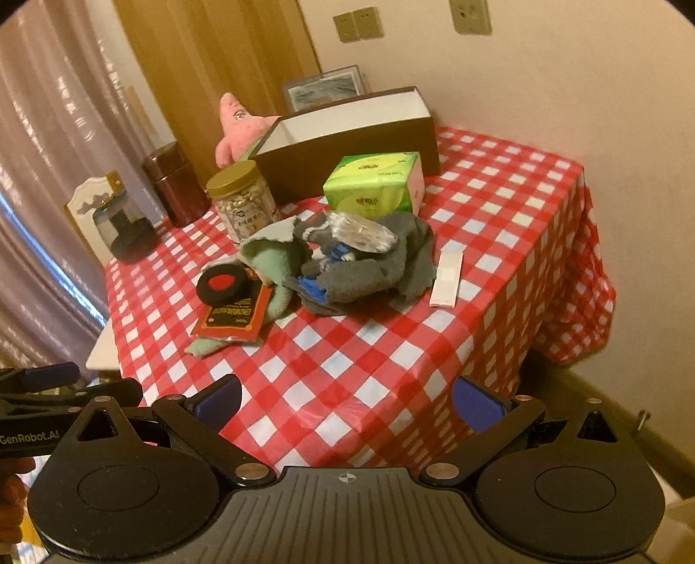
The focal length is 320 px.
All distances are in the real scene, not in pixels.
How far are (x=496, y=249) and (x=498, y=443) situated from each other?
38.6 centimetres

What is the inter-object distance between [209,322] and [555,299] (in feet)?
2.746

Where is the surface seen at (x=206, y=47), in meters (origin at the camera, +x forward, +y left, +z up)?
(0.614, 0.377, 0.682)

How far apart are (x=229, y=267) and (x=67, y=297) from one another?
1.554 meters

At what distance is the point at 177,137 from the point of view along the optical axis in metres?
0.712

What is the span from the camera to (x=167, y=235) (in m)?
0.709

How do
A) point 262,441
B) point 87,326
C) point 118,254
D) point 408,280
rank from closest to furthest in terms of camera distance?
point 262,441 < point 408,280 < point 118,254 < point 87,326

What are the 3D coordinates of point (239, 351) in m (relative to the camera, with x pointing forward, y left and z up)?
(0.406, 0.140, -0.067)

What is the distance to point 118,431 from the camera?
60mm

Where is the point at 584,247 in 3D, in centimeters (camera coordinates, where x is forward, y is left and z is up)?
(58.1, -53.4, 11.9)

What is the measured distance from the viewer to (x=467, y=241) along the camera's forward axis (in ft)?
1.392

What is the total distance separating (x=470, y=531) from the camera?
40 mm

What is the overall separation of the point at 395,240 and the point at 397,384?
0.545 feet

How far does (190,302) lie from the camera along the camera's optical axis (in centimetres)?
50.6

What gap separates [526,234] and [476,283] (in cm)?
12.1

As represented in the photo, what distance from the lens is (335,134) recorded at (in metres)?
0.506

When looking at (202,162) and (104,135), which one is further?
(104,135)

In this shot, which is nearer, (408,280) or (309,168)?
(408,280)

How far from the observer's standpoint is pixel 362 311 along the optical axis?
0.397 m

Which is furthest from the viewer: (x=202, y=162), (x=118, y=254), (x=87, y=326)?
(x=87, y=326)

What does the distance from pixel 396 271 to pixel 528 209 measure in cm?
26.1

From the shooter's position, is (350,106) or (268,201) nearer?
(268,201)

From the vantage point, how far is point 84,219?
3.157 feet
